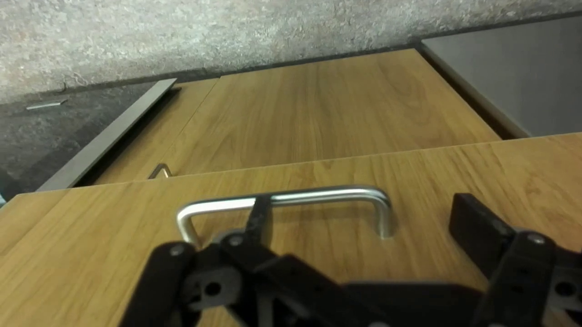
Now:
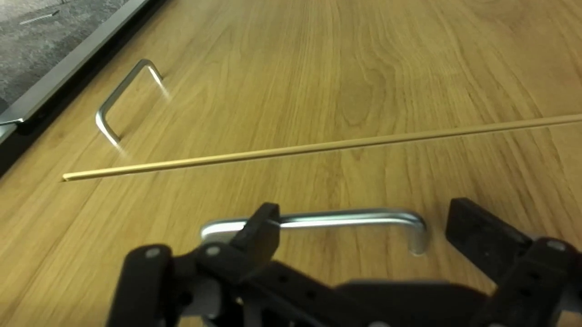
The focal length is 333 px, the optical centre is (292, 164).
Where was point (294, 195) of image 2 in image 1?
hidden
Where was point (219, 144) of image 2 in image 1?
hidden
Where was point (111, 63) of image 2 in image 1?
[123, 158]
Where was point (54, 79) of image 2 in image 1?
[74, 172]
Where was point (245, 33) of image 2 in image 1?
[244, 142]
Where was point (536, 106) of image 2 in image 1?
hidden
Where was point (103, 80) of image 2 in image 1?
[117, 174]
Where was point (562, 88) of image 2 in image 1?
hidden
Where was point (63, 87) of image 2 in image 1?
[82, 180]
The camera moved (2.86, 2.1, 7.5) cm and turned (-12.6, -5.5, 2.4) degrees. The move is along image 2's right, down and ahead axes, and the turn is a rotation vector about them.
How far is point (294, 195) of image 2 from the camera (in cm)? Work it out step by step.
Same point in image 1: hidden, so can't triangulate
Estimated depth ≈ 20.8 cm
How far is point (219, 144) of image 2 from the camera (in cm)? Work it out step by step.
Same point in image 1: hidden, so can't triangulate
Estimated depth ≈ 26.4 cm
